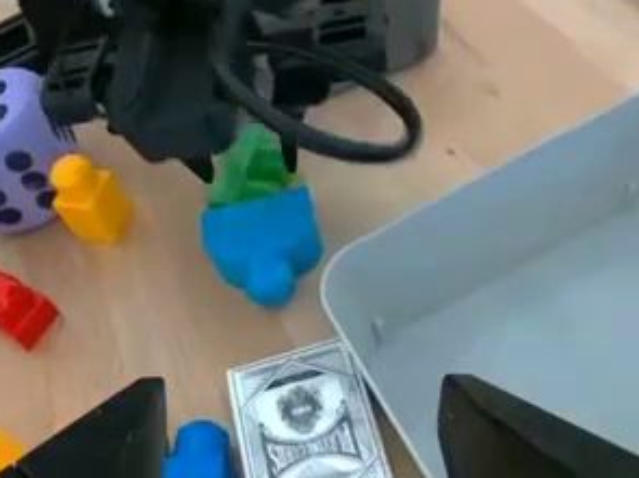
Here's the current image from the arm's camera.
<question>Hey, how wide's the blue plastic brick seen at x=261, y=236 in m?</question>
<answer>approximately 0.058 meters</answer>
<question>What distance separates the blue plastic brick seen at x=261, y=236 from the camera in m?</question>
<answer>approximately 0.381 meters</answer>
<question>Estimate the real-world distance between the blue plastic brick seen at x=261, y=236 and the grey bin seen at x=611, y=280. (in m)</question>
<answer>approximately 0.176 meters</answer>
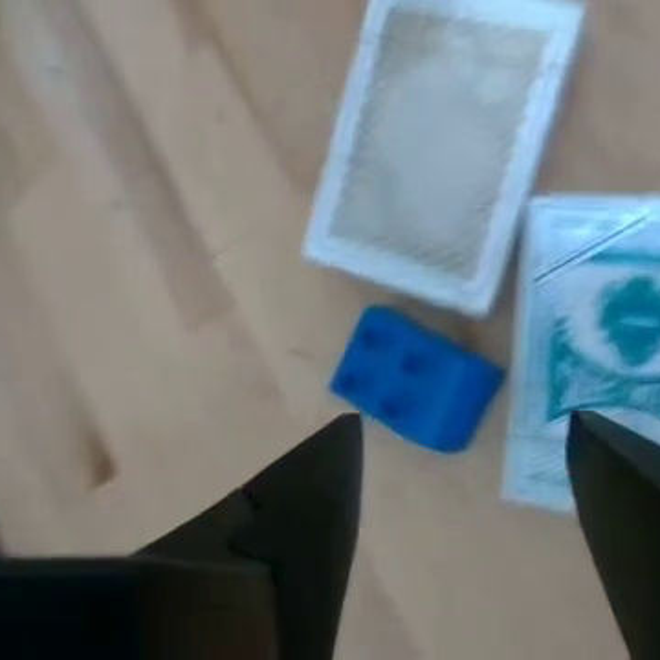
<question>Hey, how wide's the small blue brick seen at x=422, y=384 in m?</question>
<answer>approximately 0.032 meters</answer>
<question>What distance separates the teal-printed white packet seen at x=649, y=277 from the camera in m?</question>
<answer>approximately 0.159 meters</answer>
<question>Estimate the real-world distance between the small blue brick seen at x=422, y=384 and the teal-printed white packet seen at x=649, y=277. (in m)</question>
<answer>approximately 0.072 meters</answer>
